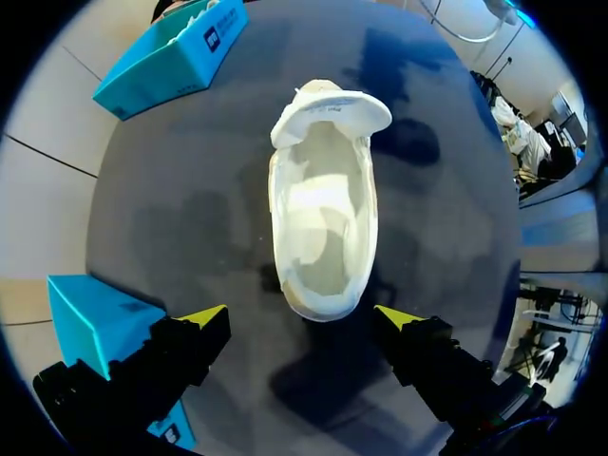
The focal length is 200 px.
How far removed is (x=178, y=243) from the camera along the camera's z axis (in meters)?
0.26

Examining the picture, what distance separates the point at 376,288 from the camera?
9.13 inches

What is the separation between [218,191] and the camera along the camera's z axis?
26.0 centimetres

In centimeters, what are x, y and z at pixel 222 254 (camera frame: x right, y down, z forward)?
(-10.4, 2.8, 24.9)

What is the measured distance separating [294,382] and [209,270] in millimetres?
197

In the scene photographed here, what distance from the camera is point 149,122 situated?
0.966ft

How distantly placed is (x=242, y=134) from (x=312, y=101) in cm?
22.0

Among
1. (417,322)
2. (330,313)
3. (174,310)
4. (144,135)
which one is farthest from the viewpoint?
(144,135)

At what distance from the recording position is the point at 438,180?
241mm

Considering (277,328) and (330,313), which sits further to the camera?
(277,328)

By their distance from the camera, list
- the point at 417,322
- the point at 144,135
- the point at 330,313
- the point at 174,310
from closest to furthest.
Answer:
the point at 417,322 → the point at 330,313 → the point at 174,310 → the point at 144,135

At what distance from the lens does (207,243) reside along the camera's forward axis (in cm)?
25.3

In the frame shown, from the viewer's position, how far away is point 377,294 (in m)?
0.23

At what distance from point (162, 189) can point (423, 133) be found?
43.3 cm

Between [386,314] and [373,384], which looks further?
[373,384]

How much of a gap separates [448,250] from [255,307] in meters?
0.28

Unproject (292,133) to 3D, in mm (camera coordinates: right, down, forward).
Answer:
(-6, -61, 113)

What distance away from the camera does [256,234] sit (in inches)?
9.82

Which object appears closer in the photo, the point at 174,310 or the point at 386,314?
the point at 386,314

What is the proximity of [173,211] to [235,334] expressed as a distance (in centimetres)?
20.3

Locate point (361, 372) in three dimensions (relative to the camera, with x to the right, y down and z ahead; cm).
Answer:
(8.2, 19.2, 21.9)

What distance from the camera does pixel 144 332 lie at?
0.19 m

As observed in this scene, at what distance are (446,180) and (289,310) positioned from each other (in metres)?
0.29
